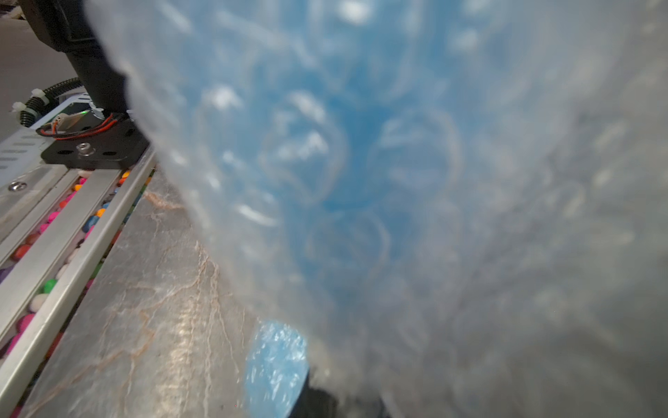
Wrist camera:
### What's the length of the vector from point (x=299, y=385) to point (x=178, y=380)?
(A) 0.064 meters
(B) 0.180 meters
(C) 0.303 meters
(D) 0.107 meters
(A)

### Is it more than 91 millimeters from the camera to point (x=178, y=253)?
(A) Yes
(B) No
(A)

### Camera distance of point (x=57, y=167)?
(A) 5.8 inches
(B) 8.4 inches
(B)

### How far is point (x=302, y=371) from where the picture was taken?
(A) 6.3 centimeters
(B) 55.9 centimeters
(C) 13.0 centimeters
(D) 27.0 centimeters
(C)

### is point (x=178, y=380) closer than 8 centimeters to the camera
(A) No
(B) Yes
(A)

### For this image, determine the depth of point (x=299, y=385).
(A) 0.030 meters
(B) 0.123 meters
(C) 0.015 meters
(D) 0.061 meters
(B)

